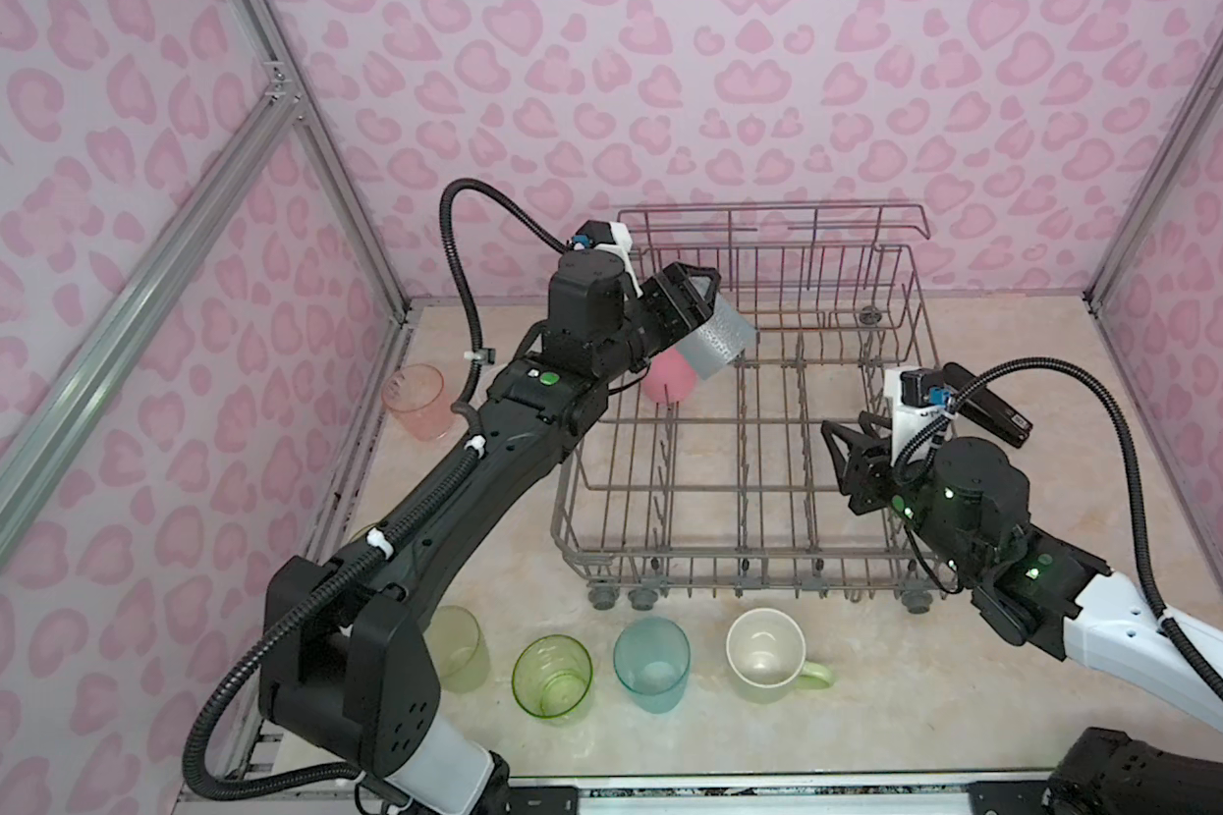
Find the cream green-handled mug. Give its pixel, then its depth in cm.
(766, 660), 84.4 cm
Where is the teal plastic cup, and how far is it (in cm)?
(652, 659), 85.3 cm
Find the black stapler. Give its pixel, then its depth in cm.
(998, 411), 103.7 cm
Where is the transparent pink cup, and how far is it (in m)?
(432, 411), 1.030 m
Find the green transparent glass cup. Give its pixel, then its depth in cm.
(552, 678), 84.2 cm
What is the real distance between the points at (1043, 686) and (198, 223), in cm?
104.5
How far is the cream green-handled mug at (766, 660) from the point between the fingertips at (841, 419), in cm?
30.0
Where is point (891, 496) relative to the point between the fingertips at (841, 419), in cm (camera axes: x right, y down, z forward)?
2.9, 6.3, -9.6
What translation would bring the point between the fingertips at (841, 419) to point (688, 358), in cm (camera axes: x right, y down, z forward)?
-16.2, -6.4, 1.4
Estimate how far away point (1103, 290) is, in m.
1.234
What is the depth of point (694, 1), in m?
0.901
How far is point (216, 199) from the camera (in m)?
0.783
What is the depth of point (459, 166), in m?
1.071
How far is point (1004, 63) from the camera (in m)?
0.963
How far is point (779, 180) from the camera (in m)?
1.093
